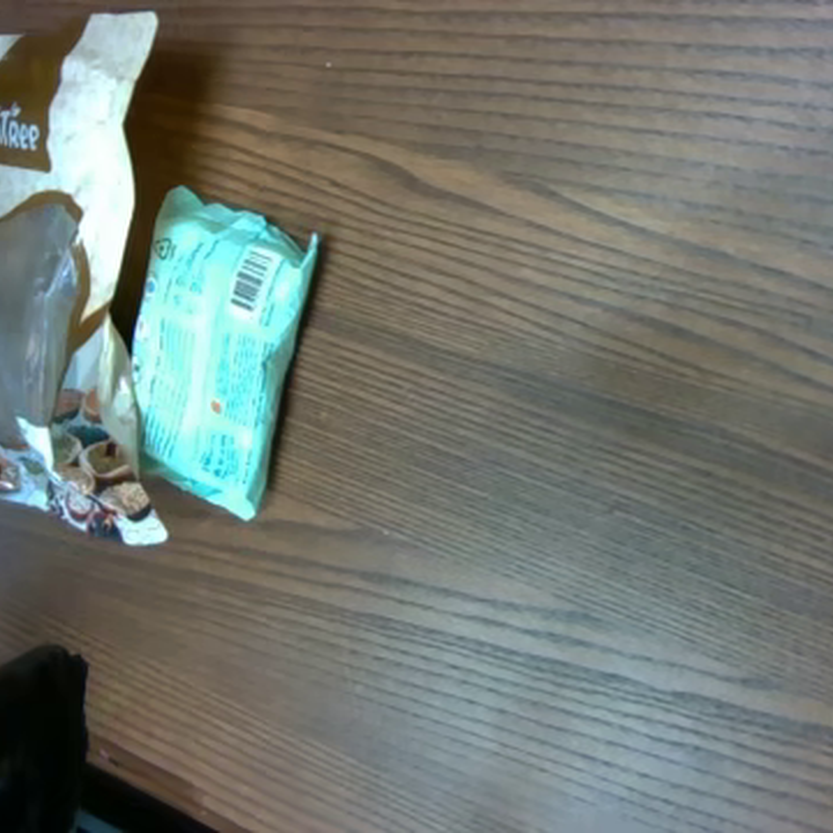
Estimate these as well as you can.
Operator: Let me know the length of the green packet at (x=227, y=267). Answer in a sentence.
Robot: A ruler laid along the green packet at (x=227, y=267) would read about 0.124 metres.
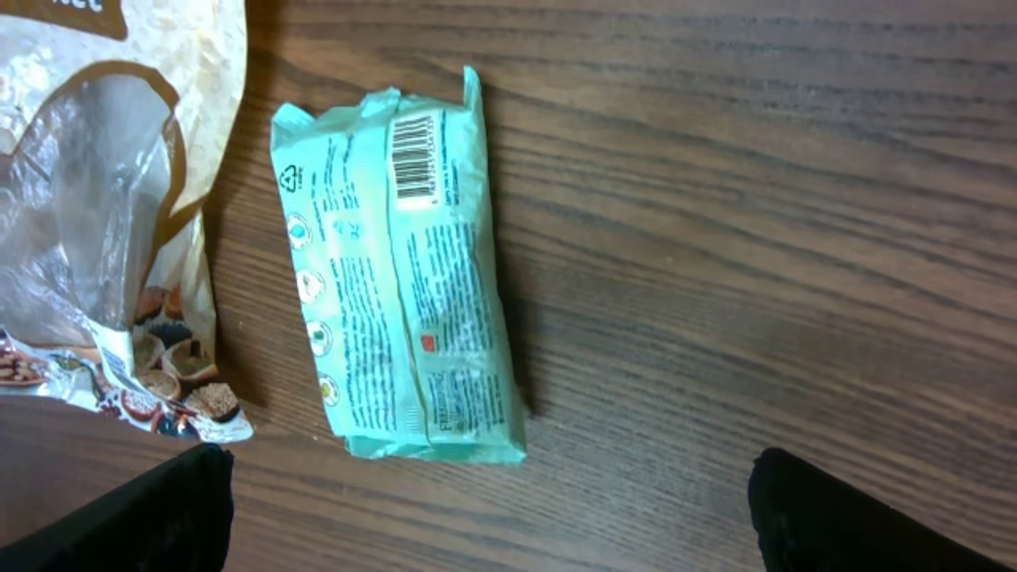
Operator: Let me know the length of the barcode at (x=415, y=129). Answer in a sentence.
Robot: A ruler laid along the barcode at (x=415, y=129) would read about 0.024 metres.
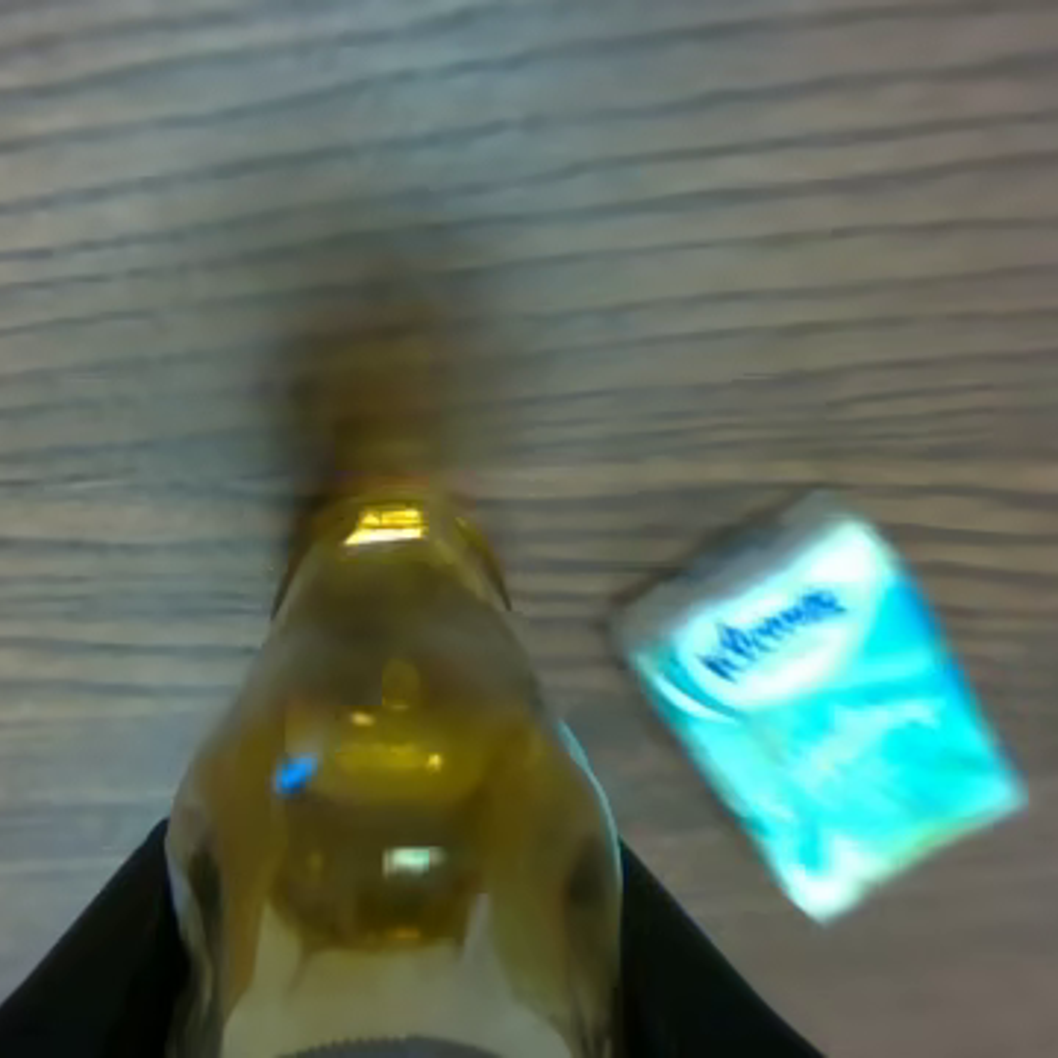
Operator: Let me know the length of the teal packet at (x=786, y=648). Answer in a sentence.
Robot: A ruler laid along the teal packet at (x=786, y=648) would read about 0.078 metres.
